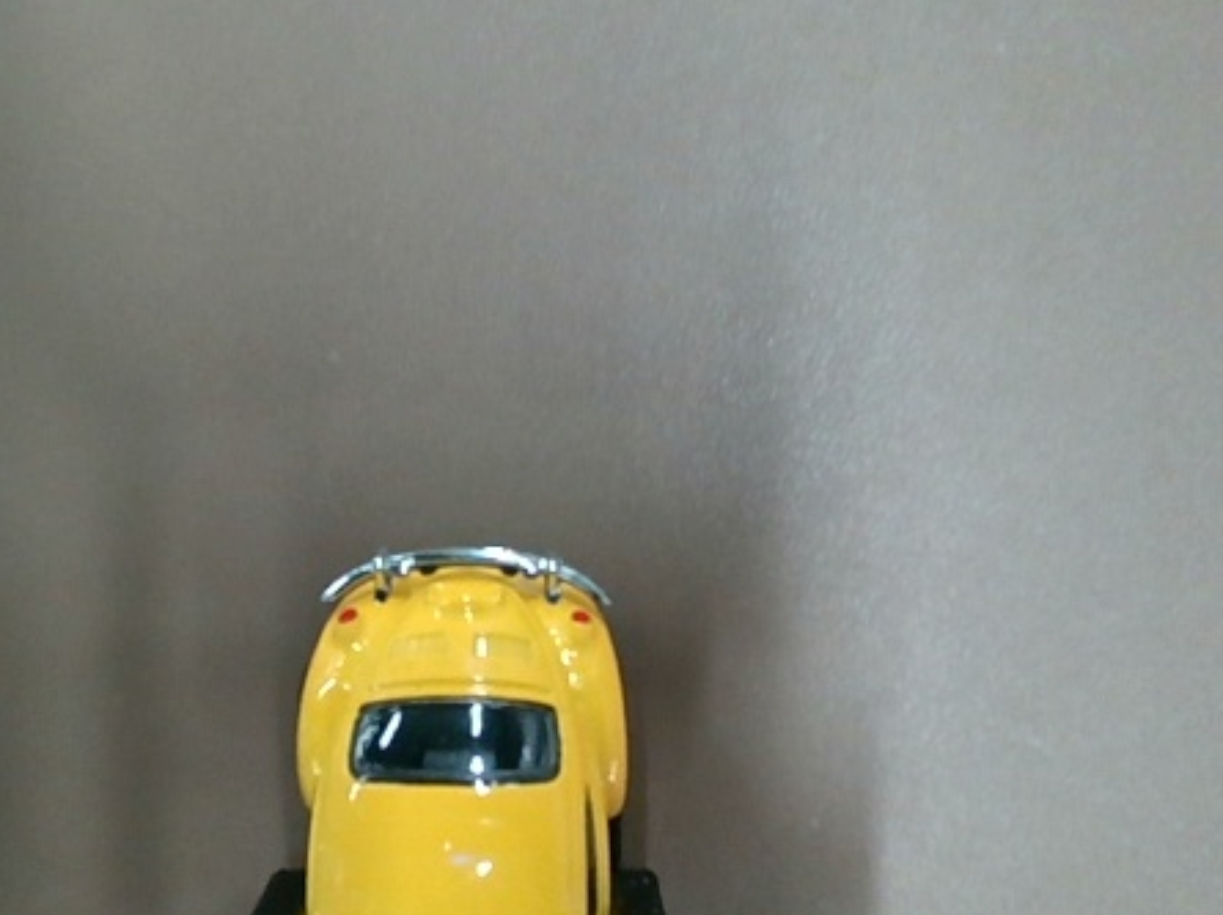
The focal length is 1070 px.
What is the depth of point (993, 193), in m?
0.15
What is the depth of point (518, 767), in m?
0.13
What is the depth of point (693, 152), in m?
0.15
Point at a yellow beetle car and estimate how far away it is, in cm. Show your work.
Pixel: (460, 704)
Endpoints: (309, 860), (611, 860)
Apparent size = 611 - 309 = 302 px
Physical size ≈ 3.8 cm
Distance = focal length × physical size / apparent size = 1070 × 3.8 / 302 = 13.5 cm
